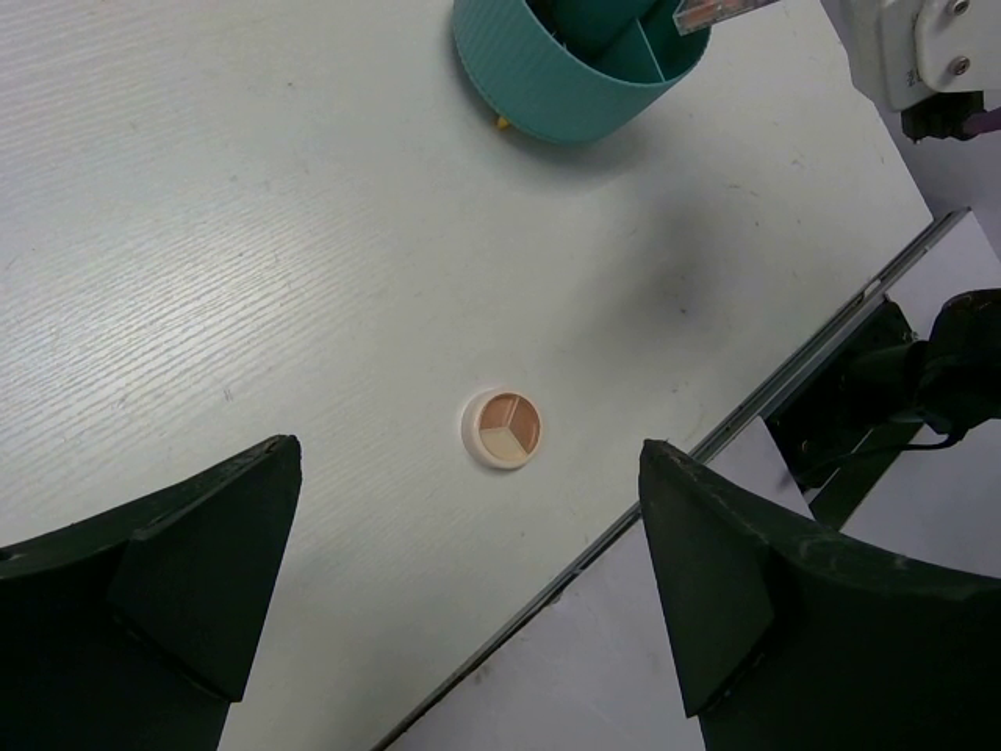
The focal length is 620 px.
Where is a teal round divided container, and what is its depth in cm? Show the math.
Pixel: (557, 97)
Endpoints: (466, 71), (687, 71)
Size in pixels = 687 - 466 = 221 px
Actual size ≈ 13.7 cm
Distance from the camera = focal length × actual size / size in pixels = 620 × 13.7 / 221 = 38.4 cm
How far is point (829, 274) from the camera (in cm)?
53.5
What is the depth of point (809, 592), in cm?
6.9
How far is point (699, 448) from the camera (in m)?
0.450
